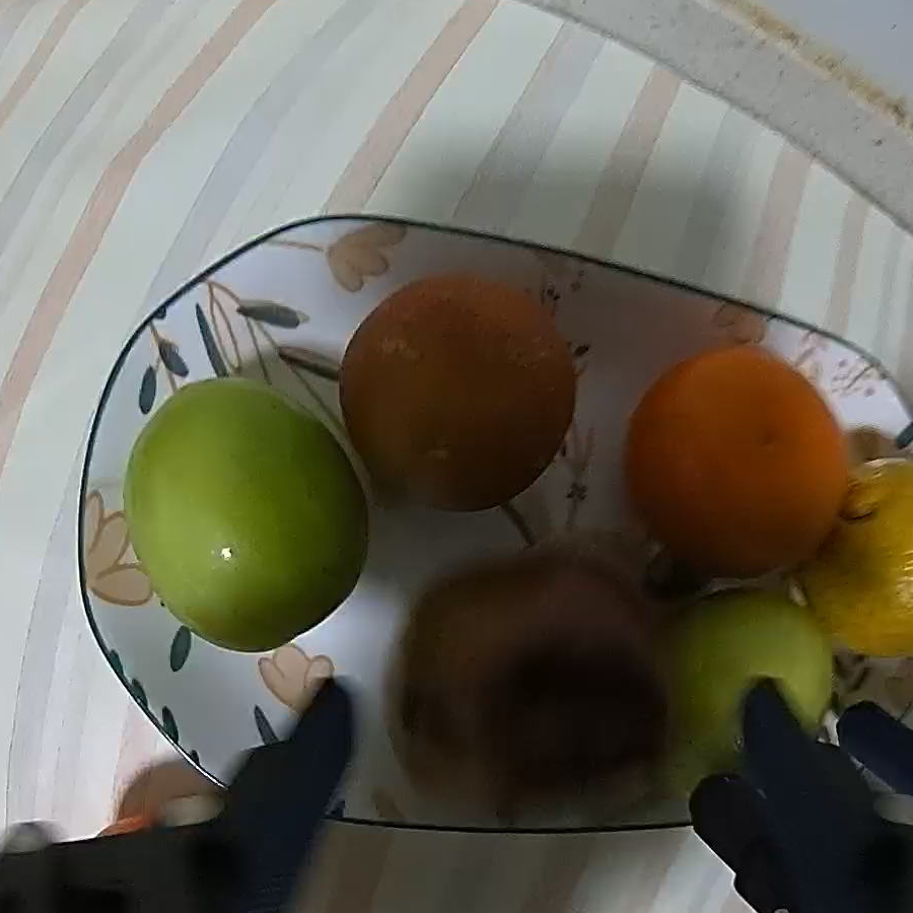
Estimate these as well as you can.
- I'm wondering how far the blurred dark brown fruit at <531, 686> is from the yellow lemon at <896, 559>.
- approximately 10.9 centimeters
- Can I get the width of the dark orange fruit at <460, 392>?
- approximately 5.3 centimeters
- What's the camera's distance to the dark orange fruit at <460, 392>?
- approximately 12.3 centimeters
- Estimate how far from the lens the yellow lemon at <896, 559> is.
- approximately 15.2 centimeters
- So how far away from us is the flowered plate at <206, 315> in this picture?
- approximately 14.1 centimeters
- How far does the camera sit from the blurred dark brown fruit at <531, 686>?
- approximately 11.3 centimeters
